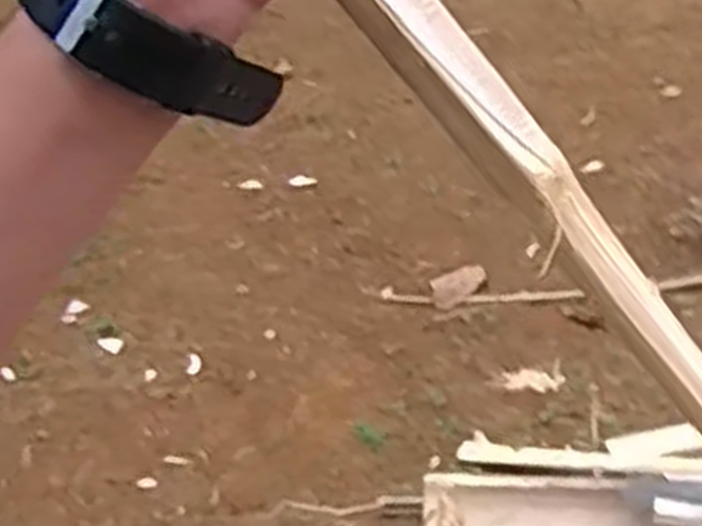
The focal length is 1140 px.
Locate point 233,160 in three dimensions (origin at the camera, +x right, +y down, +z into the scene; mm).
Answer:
(-188, -164, 1844)

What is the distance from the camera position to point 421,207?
1.732 m

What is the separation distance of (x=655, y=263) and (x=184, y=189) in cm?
72.9

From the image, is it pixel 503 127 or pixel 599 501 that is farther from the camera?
pixel 599 501

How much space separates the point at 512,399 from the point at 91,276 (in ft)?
1.978

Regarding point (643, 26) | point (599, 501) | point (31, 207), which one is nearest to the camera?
point (31, 207)

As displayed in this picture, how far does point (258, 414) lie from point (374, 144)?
26.32 inches

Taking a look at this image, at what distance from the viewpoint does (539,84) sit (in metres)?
1.958

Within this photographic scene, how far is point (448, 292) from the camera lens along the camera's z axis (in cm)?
149.8

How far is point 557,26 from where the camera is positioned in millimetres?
2199

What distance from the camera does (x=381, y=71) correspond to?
2012mm

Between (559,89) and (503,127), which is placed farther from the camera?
(559,89)

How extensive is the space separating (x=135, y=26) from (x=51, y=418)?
110.0cm

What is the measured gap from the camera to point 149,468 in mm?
1288

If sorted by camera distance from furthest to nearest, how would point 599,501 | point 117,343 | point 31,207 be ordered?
1. point 117,343
2. point 599,501
3. point 31,207

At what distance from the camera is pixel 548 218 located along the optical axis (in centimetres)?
43.9

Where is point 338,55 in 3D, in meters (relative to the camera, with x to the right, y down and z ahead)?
(-0.023, -0.379, 2.078)

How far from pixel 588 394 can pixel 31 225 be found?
104.0cm

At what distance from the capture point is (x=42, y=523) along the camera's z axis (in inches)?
48.33

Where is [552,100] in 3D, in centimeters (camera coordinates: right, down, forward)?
(33.7, -27.2, 189.0)

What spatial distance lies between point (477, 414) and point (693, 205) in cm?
49.4

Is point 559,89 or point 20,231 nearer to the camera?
point 20,231

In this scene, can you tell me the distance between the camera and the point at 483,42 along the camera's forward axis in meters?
2.135
